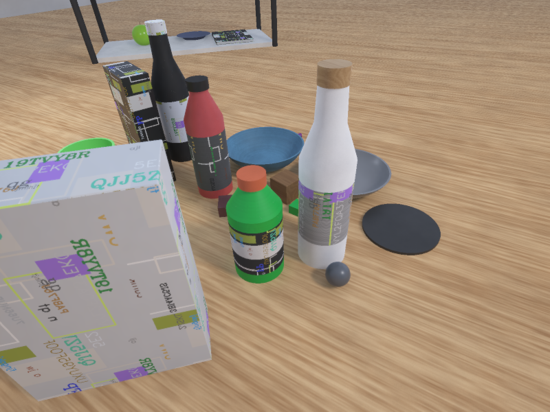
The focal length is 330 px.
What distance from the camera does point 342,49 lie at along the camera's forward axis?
50.23 inches

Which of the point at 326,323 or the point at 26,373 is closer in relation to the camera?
the point at 26,373

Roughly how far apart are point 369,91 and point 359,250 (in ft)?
2.01

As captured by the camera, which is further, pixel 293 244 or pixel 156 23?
pixel 156 23

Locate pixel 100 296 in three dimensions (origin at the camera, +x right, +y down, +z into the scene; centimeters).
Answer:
(-12.4, 6.4, 23.3)

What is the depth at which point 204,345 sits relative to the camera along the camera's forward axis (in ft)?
0.98

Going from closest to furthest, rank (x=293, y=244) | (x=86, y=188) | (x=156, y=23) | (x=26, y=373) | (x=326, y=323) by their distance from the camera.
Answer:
(x=86, y=188), (x=26, y=373), (x=326, y=323), (x=293, y=244), (x=156, y=23)

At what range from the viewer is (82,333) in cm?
25.2

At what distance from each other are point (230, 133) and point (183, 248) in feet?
1.63

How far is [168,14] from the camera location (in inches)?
86.25

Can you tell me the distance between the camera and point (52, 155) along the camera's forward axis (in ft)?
0.73

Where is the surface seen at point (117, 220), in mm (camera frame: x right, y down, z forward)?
(-95, 9, 199)

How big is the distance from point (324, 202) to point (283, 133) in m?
0.33

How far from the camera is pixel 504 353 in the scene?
312 millimetres

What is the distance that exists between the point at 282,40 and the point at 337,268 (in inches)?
52.83

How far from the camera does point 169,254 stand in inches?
8.84

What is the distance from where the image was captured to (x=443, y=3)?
85.53 inches

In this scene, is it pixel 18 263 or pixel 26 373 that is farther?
pixel 26 373

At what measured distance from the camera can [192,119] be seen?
0.45m

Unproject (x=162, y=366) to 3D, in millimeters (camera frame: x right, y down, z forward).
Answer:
(-104, 149, 303)

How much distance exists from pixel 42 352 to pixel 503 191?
2.007ft

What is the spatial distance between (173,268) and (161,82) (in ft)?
1.33

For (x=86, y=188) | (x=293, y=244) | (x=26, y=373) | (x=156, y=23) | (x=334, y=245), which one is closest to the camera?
(x=86, y=188)
